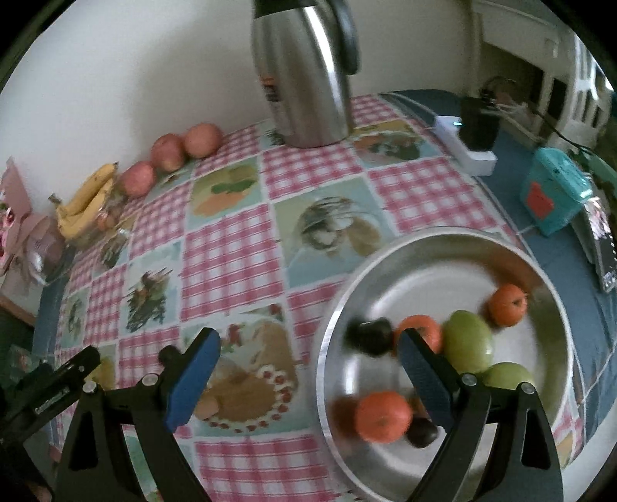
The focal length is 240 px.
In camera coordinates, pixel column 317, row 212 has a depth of 253 mm.
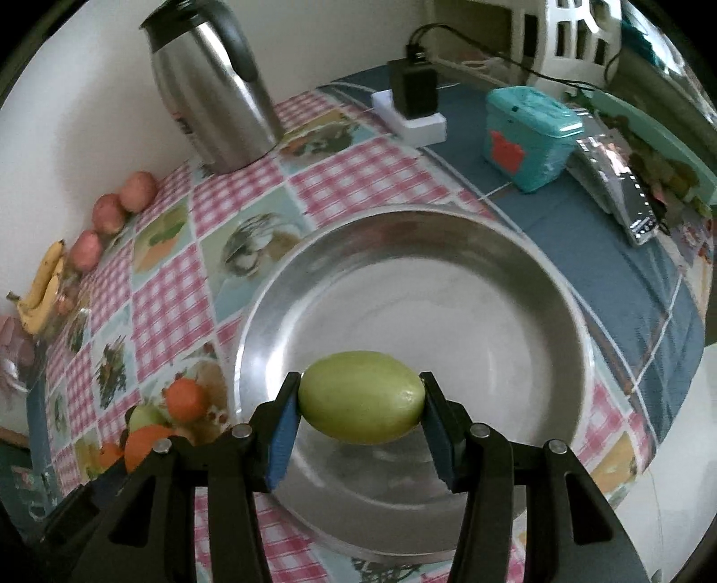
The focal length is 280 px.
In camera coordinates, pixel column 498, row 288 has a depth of 179 mm.
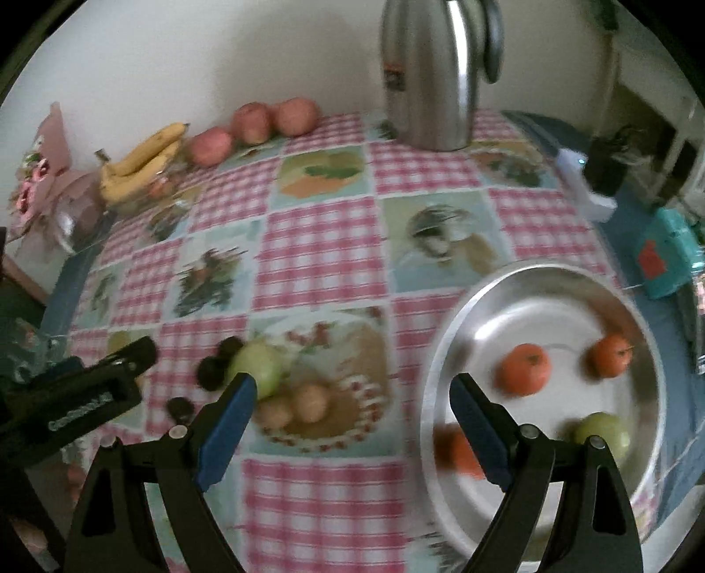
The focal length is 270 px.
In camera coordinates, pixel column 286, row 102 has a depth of 330 mm.
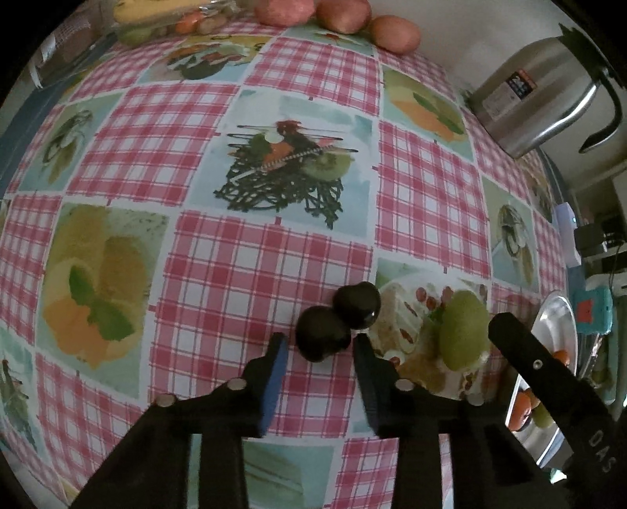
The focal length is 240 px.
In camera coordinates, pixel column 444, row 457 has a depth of 137 mm.
